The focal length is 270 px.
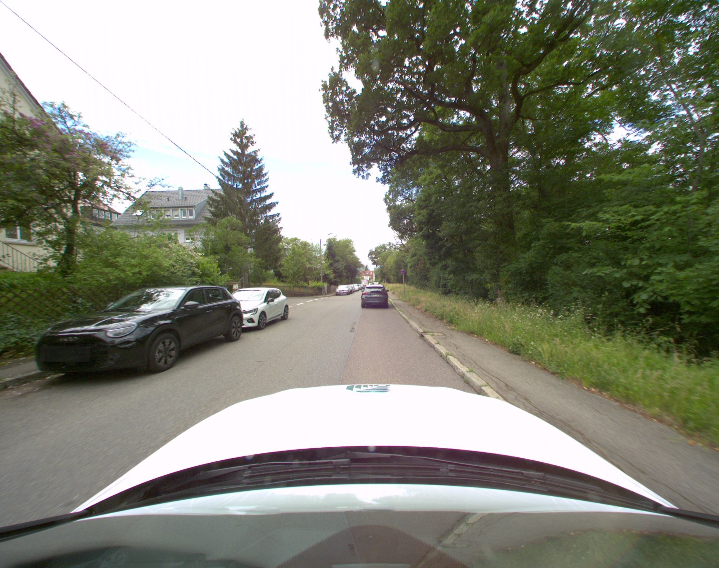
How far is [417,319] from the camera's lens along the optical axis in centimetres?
1056

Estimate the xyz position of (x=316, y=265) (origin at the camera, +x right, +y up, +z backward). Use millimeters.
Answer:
(-7512, 2583, -41733)

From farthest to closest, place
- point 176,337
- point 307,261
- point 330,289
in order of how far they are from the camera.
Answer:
point 330,289, point 307,261, point 176,337

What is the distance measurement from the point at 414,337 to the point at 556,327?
3.35m

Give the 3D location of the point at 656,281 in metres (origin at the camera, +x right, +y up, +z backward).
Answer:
(6.44, 0.01, -5.93)

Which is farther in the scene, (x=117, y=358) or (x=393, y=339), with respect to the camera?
(x=393, y=339)

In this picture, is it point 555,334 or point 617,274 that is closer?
point 555,334

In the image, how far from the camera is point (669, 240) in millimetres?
5957

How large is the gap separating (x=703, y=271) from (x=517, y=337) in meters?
3.22

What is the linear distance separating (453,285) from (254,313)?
18143 mm

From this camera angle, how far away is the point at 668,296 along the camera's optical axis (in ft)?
16.7

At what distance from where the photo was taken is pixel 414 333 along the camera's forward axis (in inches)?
329

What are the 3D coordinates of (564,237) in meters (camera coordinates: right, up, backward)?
(7.60, 1.68, -10.24)

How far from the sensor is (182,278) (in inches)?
395

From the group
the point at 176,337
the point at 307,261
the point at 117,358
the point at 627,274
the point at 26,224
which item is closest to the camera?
the point at 117,358

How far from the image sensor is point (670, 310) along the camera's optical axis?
6.30m

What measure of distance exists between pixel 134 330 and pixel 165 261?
543 cm

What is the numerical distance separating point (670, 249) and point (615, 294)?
143 cm

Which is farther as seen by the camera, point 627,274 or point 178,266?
point 178,266

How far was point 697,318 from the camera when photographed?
16.9 feet

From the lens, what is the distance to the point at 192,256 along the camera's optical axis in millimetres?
10196

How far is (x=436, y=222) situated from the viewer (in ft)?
66.9

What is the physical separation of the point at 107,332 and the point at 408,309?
40.5ft
